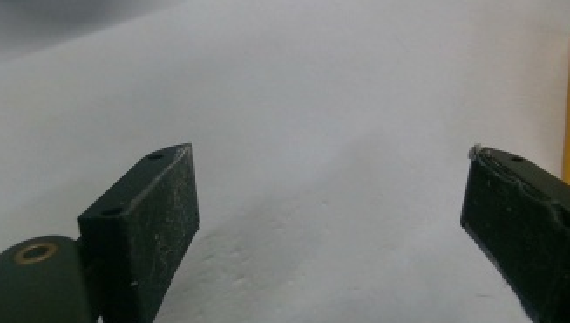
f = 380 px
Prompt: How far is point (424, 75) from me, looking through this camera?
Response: 177 millimeters.

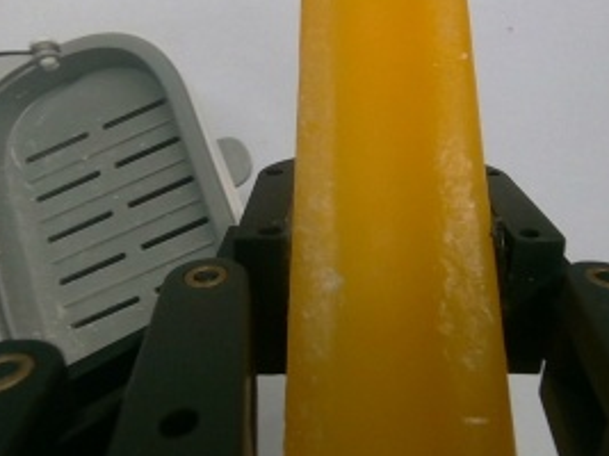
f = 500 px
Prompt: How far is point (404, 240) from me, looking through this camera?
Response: 75 millimeters.

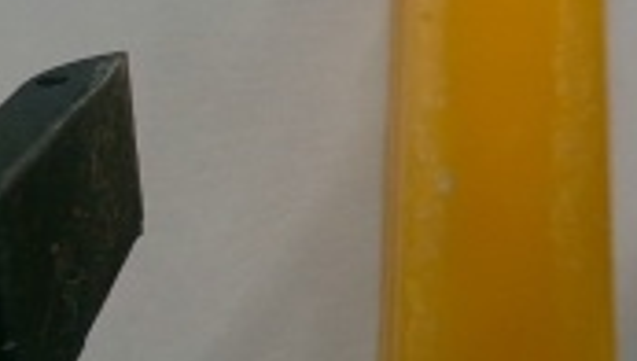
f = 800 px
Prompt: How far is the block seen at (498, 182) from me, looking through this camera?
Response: 105 millimeters.

